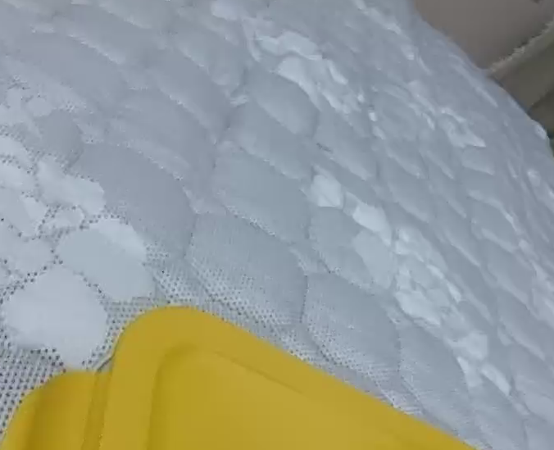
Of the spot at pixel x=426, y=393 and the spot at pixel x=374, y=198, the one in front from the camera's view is the spot at pixel x=426, y=393.
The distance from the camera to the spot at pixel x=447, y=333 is 16.3 in.
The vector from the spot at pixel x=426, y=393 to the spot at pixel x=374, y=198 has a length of 6.7 in.
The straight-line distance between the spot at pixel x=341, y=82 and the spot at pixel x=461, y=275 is 9.0 in.
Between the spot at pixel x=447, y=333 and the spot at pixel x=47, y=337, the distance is 11.3 in.
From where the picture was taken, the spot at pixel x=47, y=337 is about 8.7 in away.
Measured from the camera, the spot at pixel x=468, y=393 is 15.2 in away.
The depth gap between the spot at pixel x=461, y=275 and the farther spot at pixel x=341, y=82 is 4.1 in.
